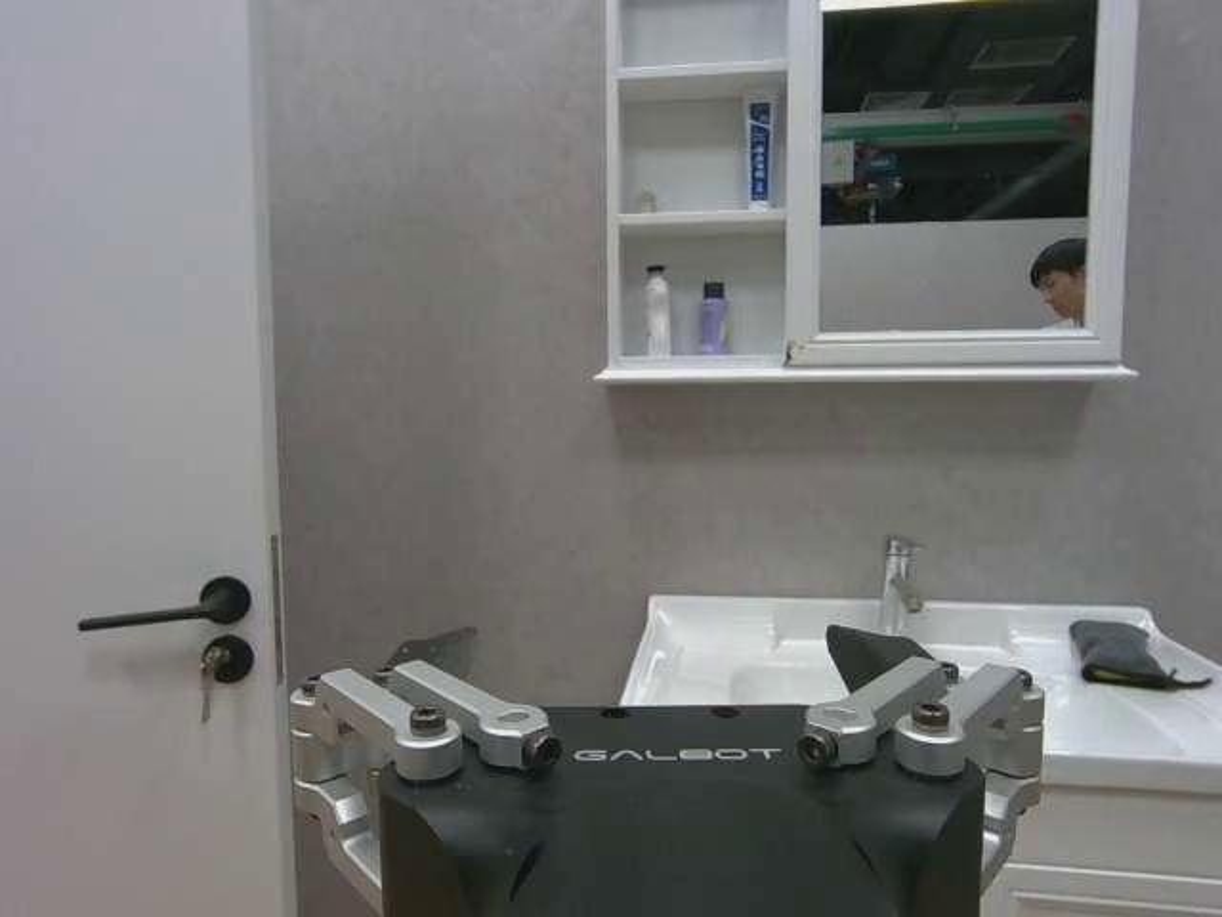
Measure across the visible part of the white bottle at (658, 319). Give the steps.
Physical size ~ 14.5 cm
Edges: (658, 266), (658, 356)
Apparent size = 356 - 266 = 90 px
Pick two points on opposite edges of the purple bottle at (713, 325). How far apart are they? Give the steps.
Physical size ~ 11.9 cm
Edges: (713, 281), (713, 354)
Apparent size = 354 - 281 = 73 px
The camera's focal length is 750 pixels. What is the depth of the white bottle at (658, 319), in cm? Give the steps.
Distance from the camera = focal length * physical size / apparent size = 750 * 14.5 / 90 = 120.8 cm
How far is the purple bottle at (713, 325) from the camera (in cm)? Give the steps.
Distance from the camera = focal length * physical size / apparent size = 750 * 11.9 / 73 = 122.3 cm
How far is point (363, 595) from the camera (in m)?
1.409
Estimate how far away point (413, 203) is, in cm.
133.2
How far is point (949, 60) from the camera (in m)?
1.093
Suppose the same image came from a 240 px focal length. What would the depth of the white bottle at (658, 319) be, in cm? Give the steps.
Distance from the camera = focal length * physical size / apparent size = 240 * 14.5 / 90 = 38.7 cm
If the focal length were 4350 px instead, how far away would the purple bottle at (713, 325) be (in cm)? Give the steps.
Distance from the camera = focal length * physical size / apparent size = 4350 * 11.9 / 73 = 709.1 cm
